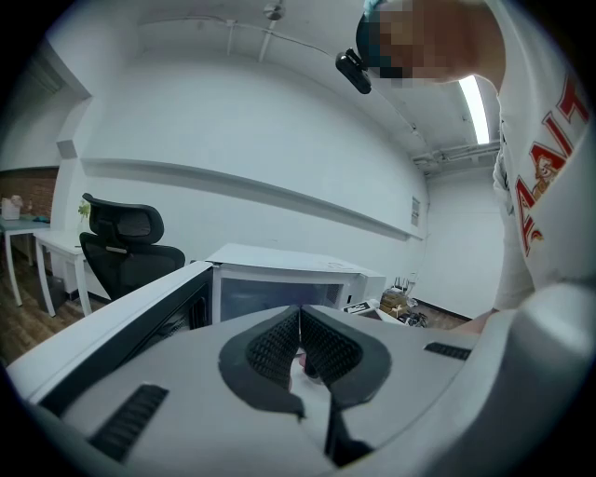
Can you tell if the microwave located at 280,271 is closer to the camera than the point at 190,302?
[1] No
[2] Yes
-> 1
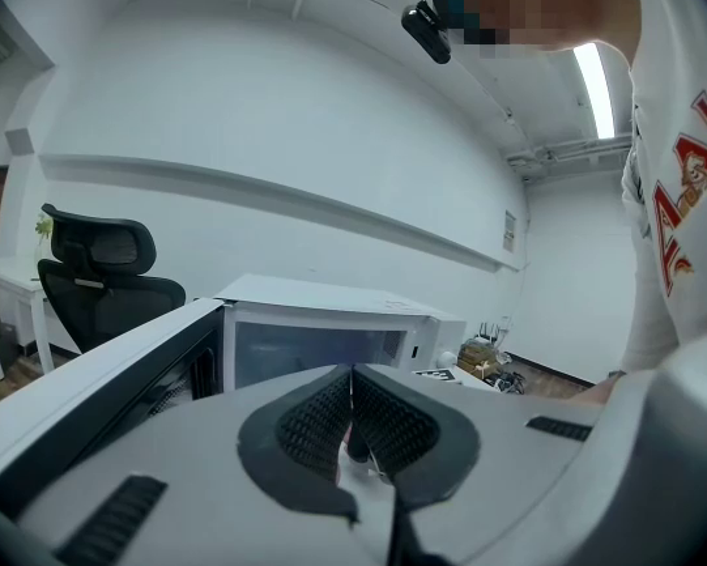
Can you tell if the point at 395,360 is closer to the camera than the point at 507,280?
[1] Yes
[2] No
-> 1
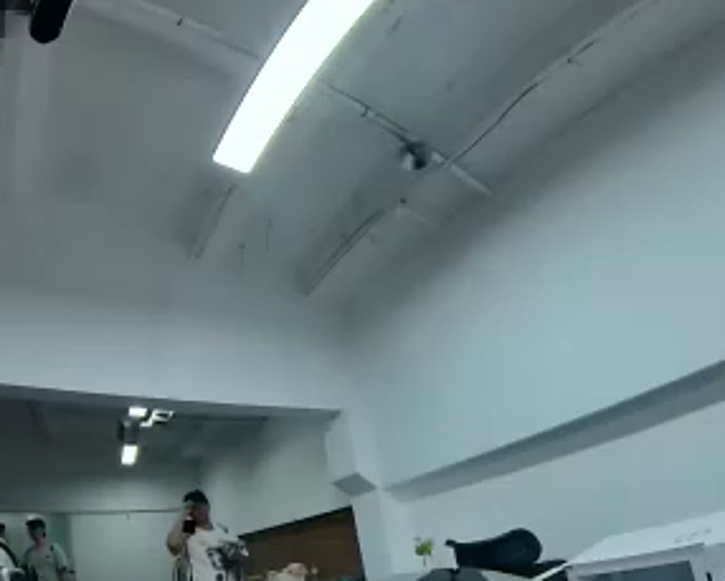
Can you tell if the point at 135,265 is closer to the camera than the point at 391,46?
[1] Yes
[2] No
-> 2
